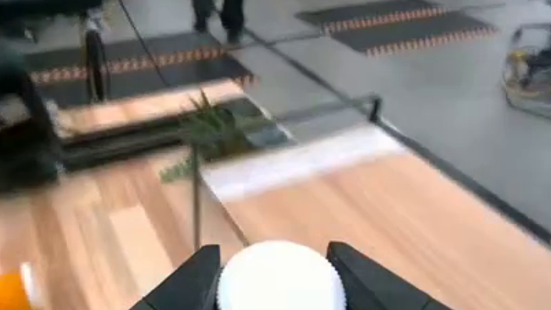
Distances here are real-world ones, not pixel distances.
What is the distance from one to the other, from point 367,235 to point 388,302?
0.876 ft

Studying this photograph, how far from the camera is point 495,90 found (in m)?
2.936

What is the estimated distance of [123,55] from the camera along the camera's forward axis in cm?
305.5

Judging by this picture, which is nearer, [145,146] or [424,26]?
[145,146]

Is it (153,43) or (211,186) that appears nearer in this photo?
(211,186)

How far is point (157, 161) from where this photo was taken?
2.108 feet

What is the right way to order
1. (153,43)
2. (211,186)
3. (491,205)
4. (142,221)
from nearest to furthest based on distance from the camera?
(211,186)
(142,221)
(491,205)
(153,43)

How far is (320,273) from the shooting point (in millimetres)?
95

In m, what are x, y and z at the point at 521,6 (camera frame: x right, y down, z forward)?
(2.203, -1.337, 4.353)

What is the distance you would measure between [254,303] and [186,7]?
4.101m

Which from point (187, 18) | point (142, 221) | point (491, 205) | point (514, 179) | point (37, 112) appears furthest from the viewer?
point (187, 18)

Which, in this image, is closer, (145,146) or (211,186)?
(211,186)

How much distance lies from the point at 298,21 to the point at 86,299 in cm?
360.6

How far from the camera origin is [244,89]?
2.758 metres

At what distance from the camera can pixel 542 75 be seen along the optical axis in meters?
3.016

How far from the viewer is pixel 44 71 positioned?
272.1 centimetres

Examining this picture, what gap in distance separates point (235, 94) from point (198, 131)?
0.873 feet

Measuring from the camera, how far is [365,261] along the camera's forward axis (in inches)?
3.77

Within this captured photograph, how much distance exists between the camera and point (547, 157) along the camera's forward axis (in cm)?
234.6

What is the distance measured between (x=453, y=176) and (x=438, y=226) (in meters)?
1.918

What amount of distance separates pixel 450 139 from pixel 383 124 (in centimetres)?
34.4

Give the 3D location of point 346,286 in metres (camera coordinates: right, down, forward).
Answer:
(0.014, 0.026, 0.087)

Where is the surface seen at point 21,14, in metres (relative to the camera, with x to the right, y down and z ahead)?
(-0.491, -0.273, 0.824)
